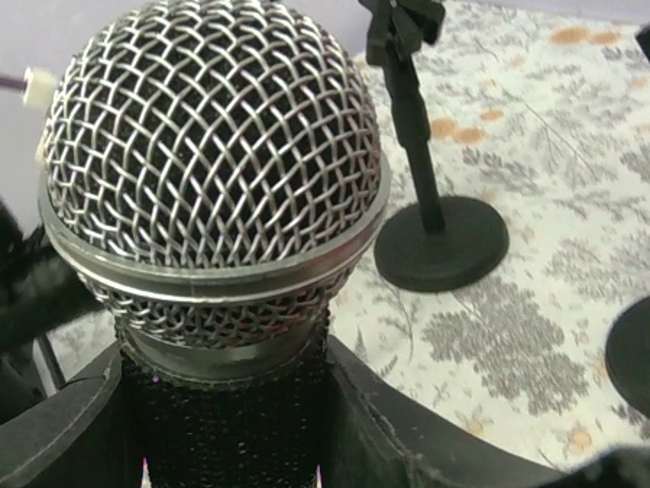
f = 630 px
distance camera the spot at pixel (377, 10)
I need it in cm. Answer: It's about 40.1 cm away.
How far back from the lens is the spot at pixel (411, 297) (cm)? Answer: About 51.8 cm from the camera.
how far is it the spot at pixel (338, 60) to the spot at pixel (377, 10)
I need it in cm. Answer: It comes to 33.6 cm.
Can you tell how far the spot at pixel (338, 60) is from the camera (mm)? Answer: I'd estimate 89 mm.
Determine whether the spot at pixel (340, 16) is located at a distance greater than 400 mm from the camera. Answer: Yes.
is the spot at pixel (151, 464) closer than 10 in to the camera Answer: Yes.
